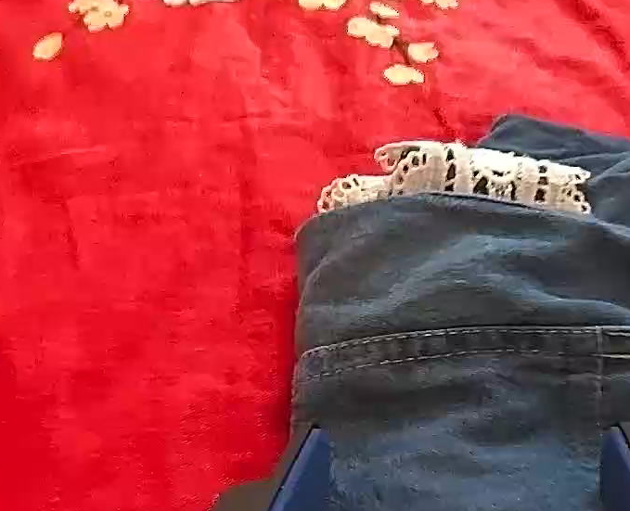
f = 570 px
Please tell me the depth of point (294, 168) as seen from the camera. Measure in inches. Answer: About 8.1 inches.
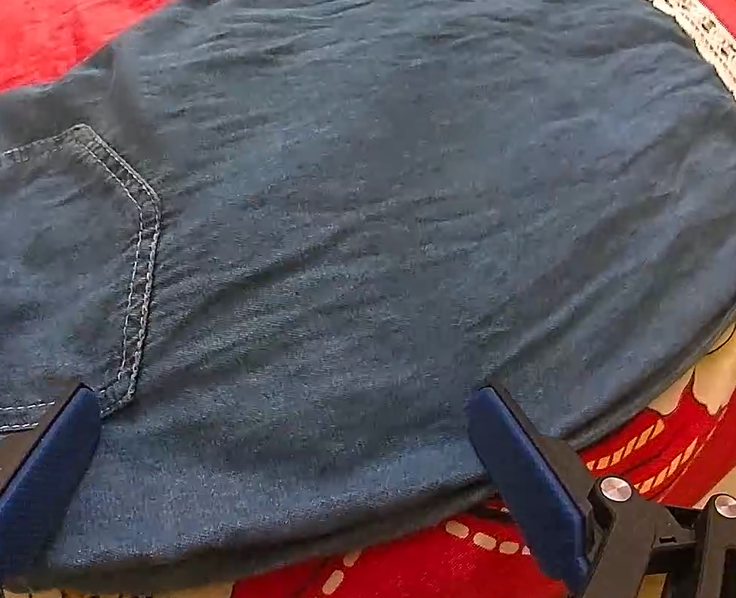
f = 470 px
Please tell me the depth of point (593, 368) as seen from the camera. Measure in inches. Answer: About 4.6 inches.
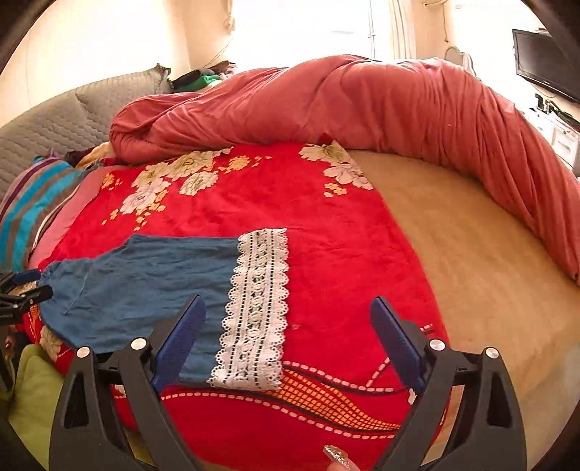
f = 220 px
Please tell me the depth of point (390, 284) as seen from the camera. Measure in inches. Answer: About 9.3 inches.
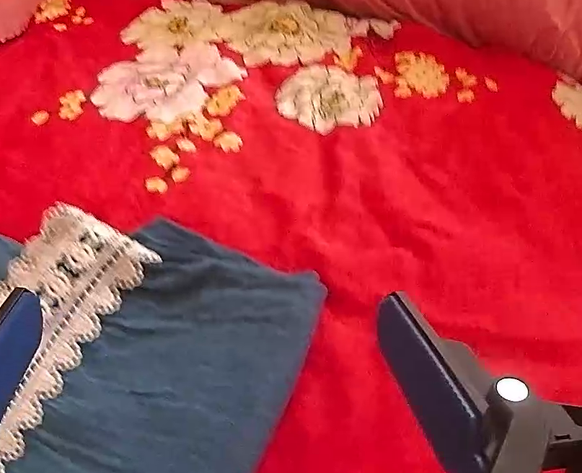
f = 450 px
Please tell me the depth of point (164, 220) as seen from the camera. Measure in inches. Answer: About 10.7 inches.
